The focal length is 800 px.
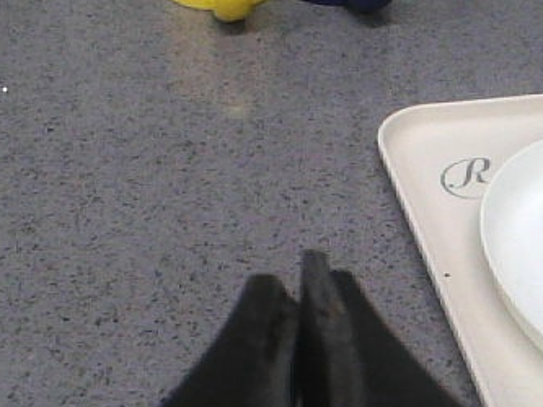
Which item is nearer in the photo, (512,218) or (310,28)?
(512,218)

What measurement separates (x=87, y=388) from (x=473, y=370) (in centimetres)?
14.7

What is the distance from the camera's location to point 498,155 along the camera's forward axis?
0.423 m

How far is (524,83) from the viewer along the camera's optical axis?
1.574ft

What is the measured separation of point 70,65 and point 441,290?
28.7cm

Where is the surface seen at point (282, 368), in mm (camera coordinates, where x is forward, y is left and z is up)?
(97, -1, -20)

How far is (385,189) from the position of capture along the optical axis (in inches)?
15.92

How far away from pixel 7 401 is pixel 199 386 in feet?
0.814

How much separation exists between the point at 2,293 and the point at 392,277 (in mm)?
170

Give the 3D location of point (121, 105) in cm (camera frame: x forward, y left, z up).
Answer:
(46.9, 8.8, 5.8)

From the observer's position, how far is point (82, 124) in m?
0.453

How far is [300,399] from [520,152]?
30.6cm

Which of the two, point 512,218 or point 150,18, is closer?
point 512,218

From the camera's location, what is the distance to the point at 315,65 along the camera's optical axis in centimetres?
50.1

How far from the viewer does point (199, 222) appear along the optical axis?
38.7 centimetres

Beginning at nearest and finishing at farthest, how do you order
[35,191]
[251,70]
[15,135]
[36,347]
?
1. [36,347]
2. [35,191]
3. [15,135]
4. [251,70]

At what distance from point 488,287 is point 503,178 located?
6.0 cm

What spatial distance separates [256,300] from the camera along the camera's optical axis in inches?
4.29

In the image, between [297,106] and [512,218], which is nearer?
[512,218]

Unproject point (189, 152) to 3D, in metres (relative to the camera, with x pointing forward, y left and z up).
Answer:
(0.431, 0.044, 0.028)

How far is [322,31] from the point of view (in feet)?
1.761

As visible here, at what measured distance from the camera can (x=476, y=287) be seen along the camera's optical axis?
1.148 feet

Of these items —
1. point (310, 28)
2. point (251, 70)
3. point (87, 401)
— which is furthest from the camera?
point (310, 28)
